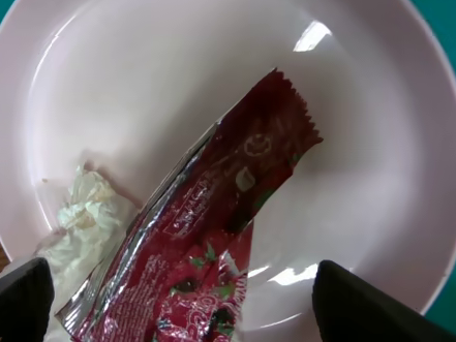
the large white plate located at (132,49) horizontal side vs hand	Left
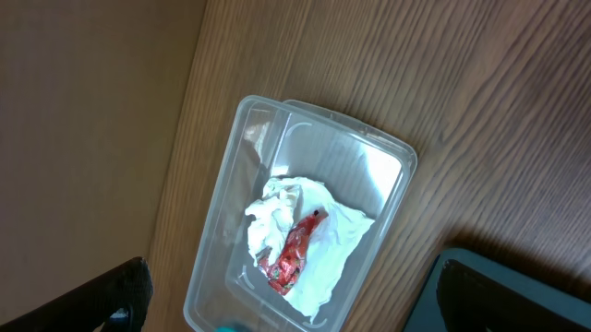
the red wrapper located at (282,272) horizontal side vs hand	Left
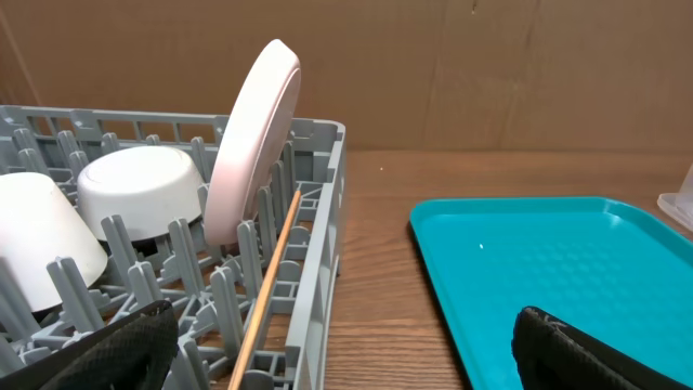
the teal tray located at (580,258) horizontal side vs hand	Right
